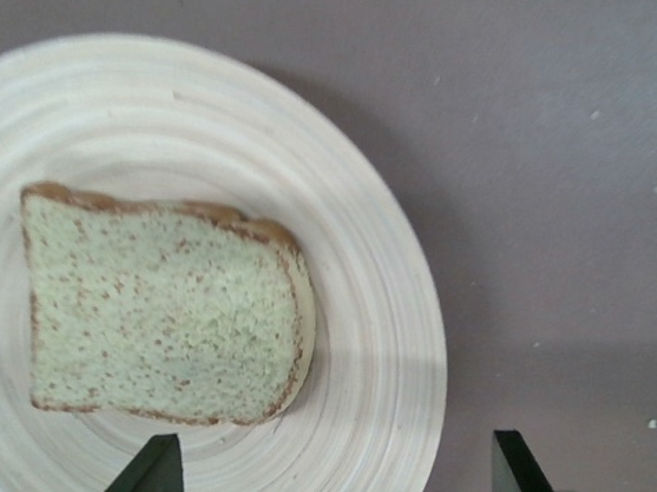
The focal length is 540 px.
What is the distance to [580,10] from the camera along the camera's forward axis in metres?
0.232

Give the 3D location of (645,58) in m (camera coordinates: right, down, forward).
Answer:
(0.143, -0.085, 0.229)

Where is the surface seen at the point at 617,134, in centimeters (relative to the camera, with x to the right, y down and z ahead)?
(13.3, -5.2, 23.6)

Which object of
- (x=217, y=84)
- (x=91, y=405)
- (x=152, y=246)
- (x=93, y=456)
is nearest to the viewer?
(x=217, y=84)

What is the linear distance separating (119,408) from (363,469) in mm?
127

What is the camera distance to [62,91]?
25.1 centimetres

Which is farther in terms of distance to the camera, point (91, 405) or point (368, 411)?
point (91, 405)

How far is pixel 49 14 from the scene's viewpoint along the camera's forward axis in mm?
288

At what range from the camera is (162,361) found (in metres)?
0.269

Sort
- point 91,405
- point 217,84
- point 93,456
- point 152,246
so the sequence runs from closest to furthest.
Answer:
point 217,84
point 152,246
point 91,405
point 93,456

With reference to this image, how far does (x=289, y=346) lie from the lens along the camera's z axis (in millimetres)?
250

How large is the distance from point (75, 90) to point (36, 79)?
0.017m

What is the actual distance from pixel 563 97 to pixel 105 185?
224mm

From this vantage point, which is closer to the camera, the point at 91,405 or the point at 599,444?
the point at 599,444

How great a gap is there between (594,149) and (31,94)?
26.0cm

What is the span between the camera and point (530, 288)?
0.255 metres

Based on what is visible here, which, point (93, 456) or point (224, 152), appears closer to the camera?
point (224, 152)

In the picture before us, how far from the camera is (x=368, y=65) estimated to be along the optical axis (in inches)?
10.07

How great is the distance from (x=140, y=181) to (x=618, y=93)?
230 millimetres

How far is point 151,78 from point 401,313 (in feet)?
0.494

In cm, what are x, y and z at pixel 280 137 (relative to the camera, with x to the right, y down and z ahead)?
(-2.1, -4.7, 23.6)

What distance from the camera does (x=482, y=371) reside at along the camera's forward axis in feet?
0.873

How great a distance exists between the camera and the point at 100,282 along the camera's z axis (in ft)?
0.873
